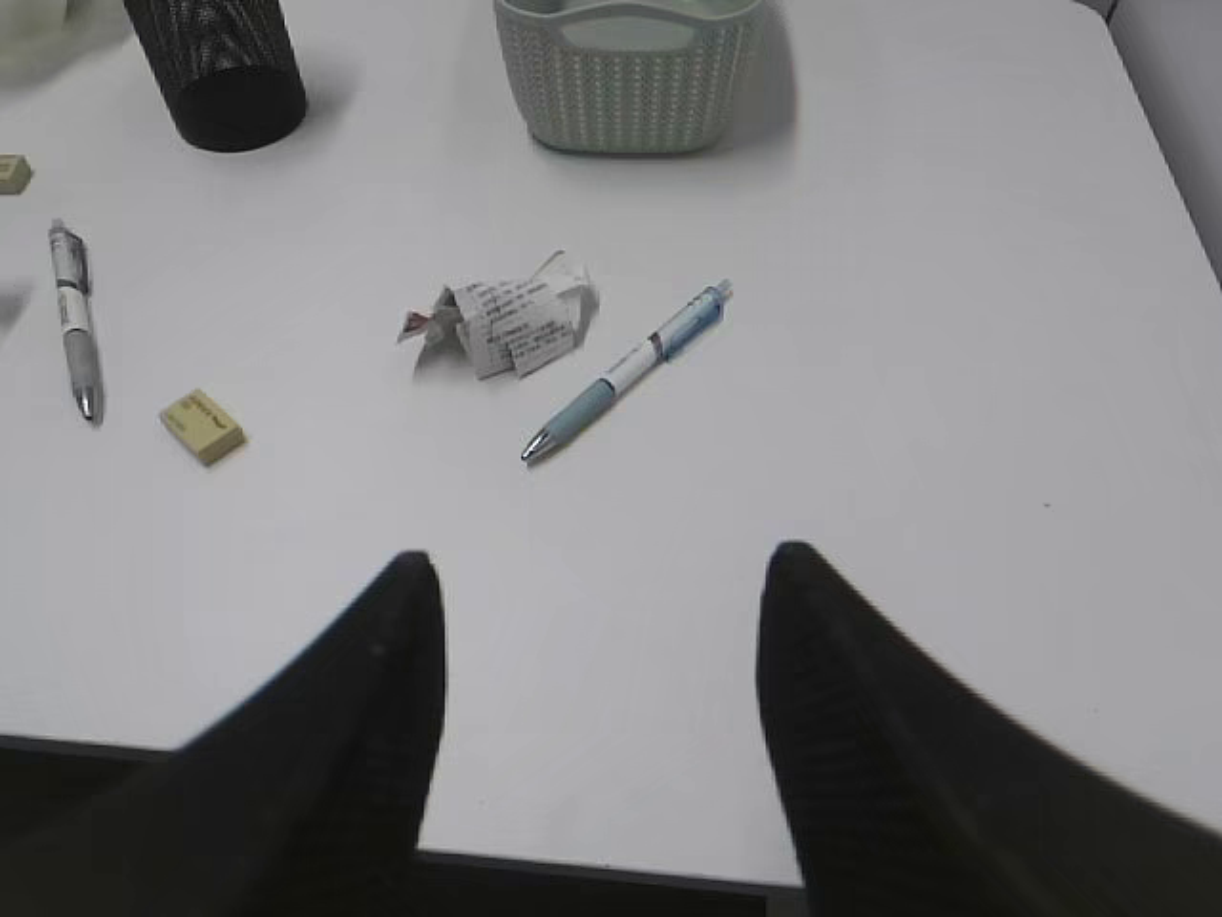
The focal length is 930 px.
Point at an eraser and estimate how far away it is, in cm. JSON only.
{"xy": [193, 419], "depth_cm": 40.7}
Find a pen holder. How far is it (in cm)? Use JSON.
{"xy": [222, 62], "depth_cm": 50.6}
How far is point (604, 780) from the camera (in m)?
0.324
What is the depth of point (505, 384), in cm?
43.2
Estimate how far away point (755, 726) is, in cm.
33.5
